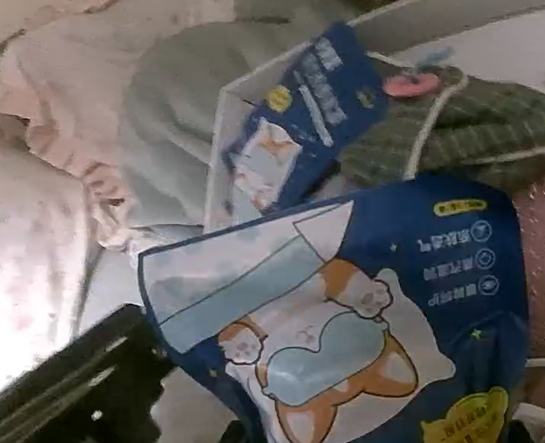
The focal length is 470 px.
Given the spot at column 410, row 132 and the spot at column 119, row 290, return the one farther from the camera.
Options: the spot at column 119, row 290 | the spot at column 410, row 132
the spot at column 119, row 290
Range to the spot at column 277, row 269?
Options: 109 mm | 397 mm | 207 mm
109 mm
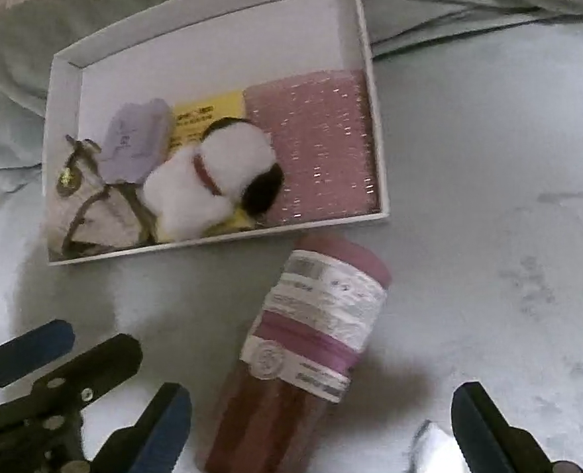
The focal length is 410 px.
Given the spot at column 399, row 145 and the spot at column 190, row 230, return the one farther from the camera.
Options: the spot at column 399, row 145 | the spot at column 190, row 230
the spot at column 399, row 145
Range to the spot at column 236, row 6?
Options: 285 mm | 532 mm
285 mm
